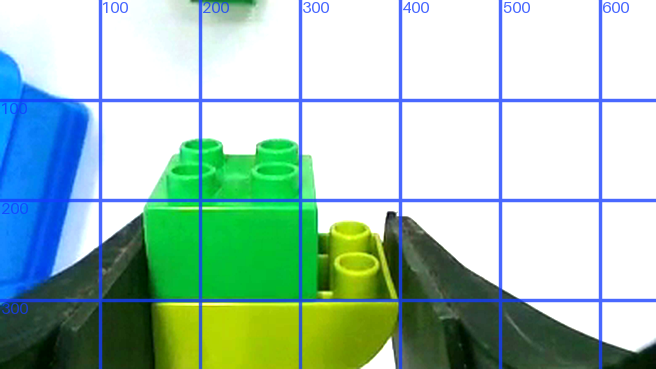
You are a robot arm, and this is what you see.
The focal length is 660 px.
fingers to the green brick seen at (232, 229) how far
Approx. 3.2 cm.

